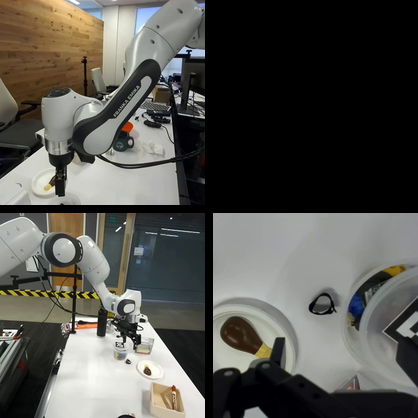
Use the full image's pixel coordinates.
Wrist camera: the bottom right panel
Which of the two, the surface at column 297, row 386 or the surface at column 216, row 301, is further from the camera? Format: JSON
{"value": "surface at column 216, row 301"}
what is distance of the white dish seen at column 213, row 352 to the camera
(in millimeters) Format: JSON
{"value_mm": 307}
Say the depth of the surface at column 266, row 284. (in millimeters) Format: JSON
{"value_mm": 271}
